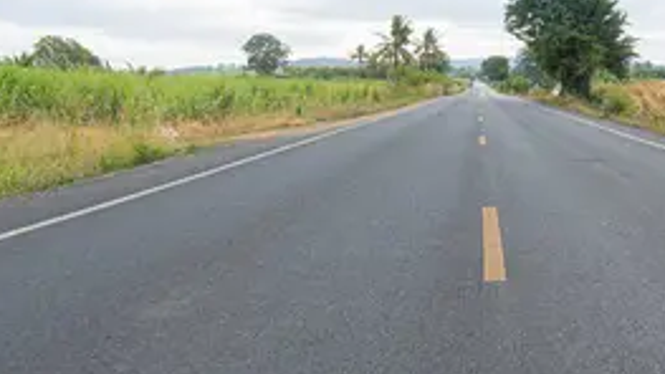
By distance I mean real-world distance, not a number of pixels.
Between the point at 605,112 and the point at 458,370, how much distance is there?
30181mm

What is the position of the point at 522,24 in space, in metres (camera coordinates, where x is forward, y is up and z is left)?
(42.73, 11.08, -12.90)

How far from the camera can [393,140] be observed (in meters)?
16.3

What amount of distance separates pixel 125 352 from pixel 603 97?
3584 centimetres

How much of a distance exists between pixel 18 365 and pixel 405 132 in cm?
1561

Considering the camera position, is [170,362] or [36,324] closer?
[170,362]

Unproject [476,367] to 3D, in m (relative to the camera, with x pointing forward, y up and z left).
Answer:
(3.19, -0.86, -0.71)

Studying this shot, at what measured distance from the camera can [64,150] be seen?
1280 cm

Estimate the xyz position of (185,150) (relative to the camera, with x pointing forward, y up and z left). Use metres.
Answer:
(15.28, 0.85, 2.91)

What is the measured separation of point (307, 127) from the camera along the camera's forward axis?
79.3 ft

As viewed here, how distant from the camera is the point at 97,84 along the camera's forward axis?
2050cm

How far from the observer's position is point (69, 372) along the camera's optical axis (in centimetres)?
361

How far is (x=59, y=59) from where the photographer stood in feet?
82.3

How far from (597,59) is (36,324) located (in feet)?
124

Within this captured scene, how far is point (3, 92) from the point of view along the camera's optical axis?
1775cm

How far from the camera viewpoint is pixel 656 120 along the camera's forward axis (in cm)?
2243

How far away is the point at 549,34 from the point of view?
3872cm

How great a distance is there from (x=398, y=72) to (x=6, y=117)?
62.0 meters

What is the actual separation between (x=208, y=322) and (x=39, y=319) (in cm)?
99
